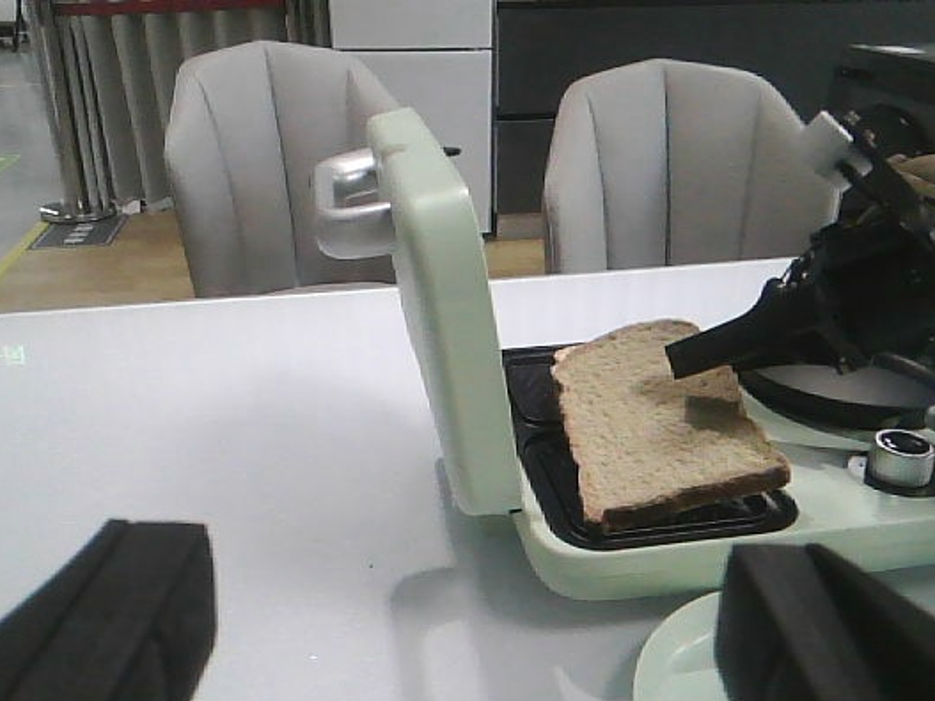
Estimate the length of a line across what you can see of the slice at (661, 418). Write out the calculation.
True size ~ 10.9 cm
Opposite edges: (569, 445), (740, 396)
Apparent size = sqrt((740 - 569)**2 + (445 - 396)**2) = 178 px
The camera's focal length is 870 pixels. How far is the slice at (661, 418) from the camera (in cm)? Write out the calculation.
Depth = focal length * true size / apparent size = 870 * 10.9 / 178 = 53.3 cm
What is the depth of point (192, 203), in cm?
156.1
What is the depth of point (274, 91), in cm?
168.7
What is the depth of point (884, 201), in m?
0.41
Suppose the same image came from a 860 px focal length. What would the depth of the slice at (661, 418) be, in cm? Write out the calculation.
Depth = focal length * true size / apparent size = 860 * 10.9 / 178 = 52.7 cm
